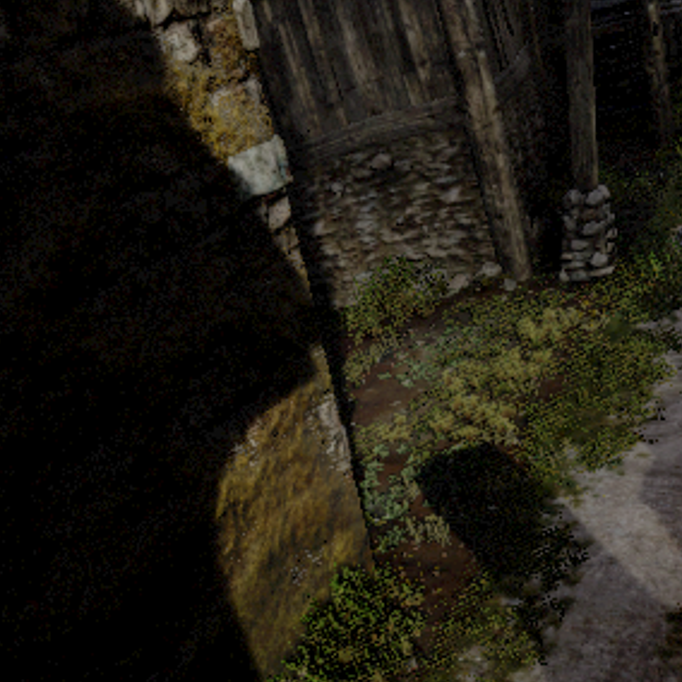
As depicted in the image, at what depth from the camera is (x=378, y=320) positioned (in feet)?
40.4

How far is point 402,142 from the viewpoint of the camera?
501 inches

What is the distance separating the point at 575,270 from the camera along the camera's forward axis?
12125 mm

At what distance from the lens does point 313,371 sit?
259 inches

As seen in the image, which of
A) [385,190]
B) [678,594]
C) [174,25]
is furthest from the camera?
[385,190]

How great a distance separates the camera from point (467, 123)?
40.1 feet

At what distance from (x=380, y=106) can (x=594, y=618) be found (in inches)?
348

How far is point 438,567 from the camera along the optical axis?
7330 millimetres

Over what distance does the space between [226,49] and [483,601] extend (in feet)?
16.2

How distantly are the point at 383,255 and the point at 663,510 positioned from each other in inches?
293

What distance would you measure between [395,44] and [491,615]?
8.72 metres

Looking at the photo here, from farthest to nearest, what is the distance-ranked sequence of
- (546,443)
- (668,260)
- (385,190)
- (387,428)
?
(385,190), (668,260), (387,428), (546,443)

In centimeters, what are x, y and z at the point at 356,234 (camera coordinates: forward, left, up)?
(1360, -26, 168)

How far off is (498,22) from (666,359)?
7.07 m

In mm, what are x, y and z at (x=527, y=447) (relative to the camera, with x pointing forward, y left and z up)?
(8754, -2136, -1272)

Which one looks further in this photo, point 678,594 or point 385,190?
point 385,190

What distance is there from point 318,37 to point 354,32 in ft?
1.84

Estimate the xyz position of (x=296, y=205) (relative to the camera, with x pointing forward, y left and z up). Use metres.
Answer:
(13.79, 0.76, 2.17)

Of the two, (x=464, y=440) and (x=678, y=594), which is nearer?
(x=678, y=594)

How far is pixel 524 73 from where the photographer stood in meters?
15.0

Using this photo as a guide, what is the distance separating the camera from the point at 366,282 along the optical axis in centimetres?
1372

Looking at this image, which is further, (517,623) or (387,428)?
(387,428)

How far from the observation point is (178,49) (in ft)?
17.5
